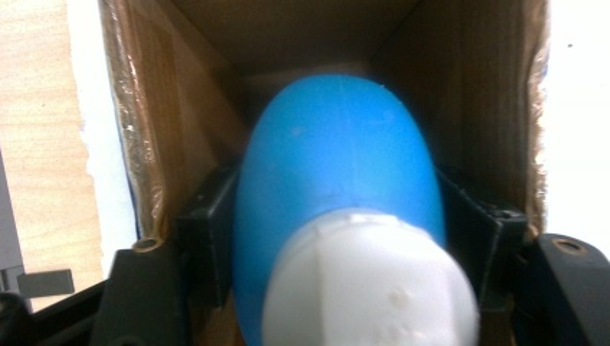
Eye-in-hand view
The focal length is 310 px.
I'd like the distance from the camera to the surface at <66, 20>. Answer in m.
0.241 m
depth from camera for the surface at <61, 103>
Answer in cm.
24.8 cm
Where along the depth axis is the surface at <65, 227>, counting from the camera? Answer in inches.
10.2 in
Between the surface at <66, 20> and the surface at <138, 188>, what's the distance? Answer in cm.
25.1 cm
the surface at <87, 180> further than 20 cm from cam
Yes
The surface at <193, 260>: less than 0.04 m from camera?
No
